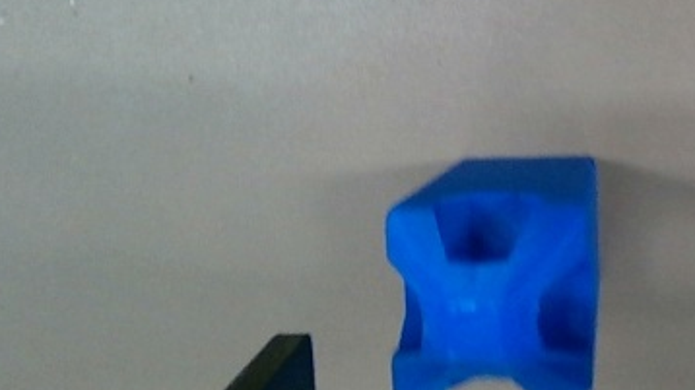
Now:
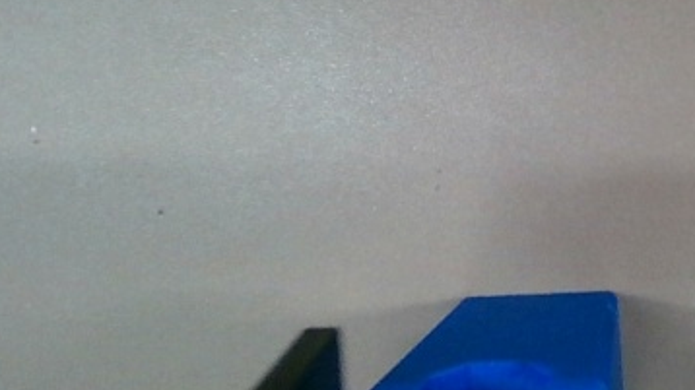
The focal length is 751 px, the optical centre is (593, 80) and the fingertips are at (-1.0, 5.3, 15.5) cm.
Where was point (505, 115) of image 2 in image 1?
[501, 0]
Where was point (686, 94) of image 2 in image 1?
out of view
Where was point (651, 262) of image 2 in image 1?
[628, 134]
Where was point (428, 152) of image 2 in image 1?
[431, 31]
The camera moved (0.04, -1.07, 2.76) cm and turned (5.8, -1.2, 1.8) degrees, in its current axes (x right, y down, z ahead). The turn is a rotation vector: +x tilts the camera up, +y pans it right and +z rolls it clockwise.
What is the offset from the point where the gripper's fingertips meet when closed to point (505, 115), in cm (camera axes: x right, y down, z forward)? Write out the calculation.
In image 1: (501, 0)
Lens distortion: small
Without the rotation = (501, 0) rotated by (-5.8, 1.2, -1.8) degrees = (516, 79)
Shift in y = 79 - 115 = -36 px
Pixels from centre = 79 - 80 = -1 px
Depth = (focal length * move down - pixels from centre * move ahead) / shift = (751 * (-1.07) - (-1) * 2.76) / (-36) = (-803.57 - (-2.76)) / (-36) = -800.81 / (-36) = 22.2 cm
Right of the camera = (x - centre x) * depth / focal length = (505 - 593) * 22.2 / 751 = -2.6 cm
Down from the camera = (y - centre y) * depth / focal length = (115 - 80) * 22.2 / 751 = 1.0 cm
From the fingertips = (right, down, depth) - fingertips = (-2.6, 1.0, 22.2) - (-1.0, 5.3, 15.5) = (-1.6, -4.3, 6.7) cm
Between the fingers? no
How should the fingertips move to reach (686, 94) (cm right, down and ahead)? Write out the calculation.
In image 1: out of view, so can't triangulate
Estimated depth ≈ 21.7 cm
Right of the camera = (x - centre x) * depth / focal length = (686 - 593) * 21.7 / 751 = 2.7 cm
Down from the camera = (y - centre y) * depth / focal length = (94 - 80) * 21.7 / 751 = 0.4 cm
From the fingertips = (right, down, depth) - fingertips = (2.7, 0.4, 21.7) - (-1.0, 5.3, 15.5) = (3.7, -4.9, 6.2) cm
Between the fingers? no
